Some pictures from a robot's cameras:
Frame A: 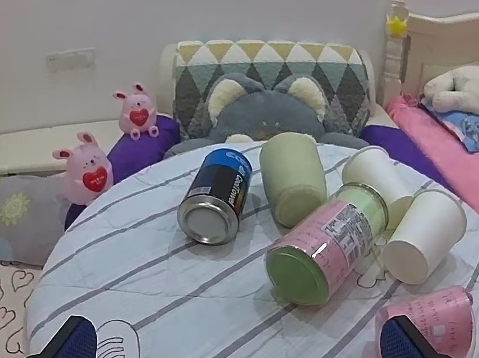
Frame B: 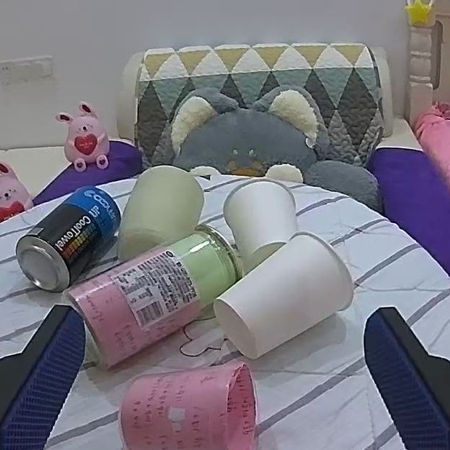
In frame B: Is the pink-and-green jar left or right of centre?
Left.
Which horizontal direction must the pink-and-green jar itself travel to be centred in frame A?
Left.
